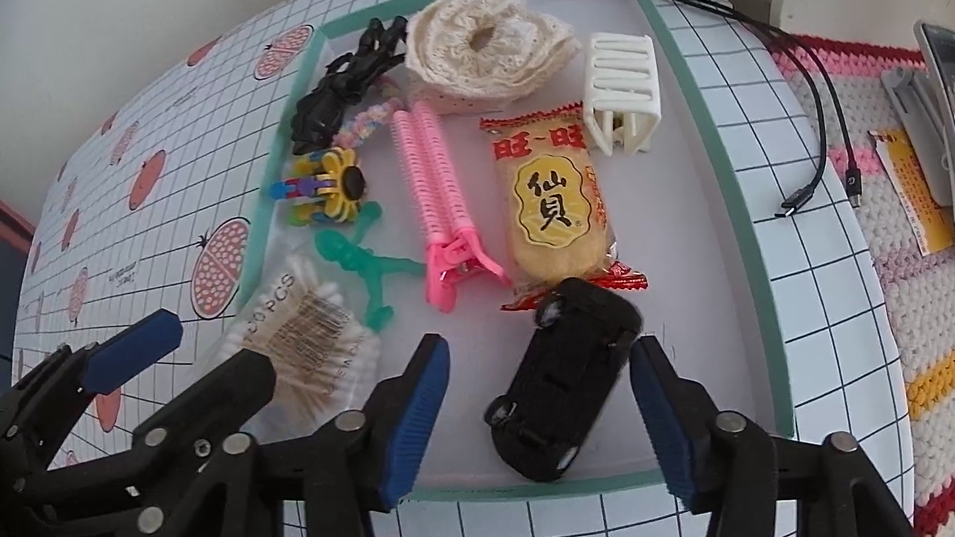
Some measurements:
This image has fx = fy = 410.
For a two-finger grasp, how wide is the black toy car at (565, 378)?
3.2 centimetres.

